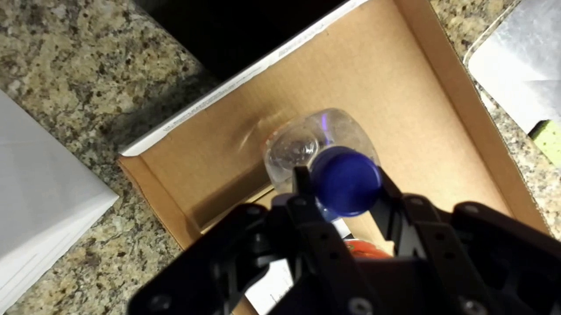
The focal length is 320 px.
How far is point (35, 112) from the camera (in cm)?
31.5
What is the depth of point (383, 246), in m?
0.363
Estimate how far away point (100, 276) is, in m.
0.341
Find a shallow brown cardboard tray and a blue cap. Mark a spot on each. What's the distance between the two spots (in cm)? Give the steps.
Shallow brown cardboard tray: pixel (377, 68), depth ≈ 34.2 cm
Blue cap: pixel (345, 176), depth ≈ 14.3 cm
Gap in the image plane ≈ 12.7 cm
Depth gap = 34.2 − 14.3 = 19.9 cm
Straight-line distance = √(gap in the image plane² + depth gap²) = √(12.7² + 19.9²) = 23.6 cm
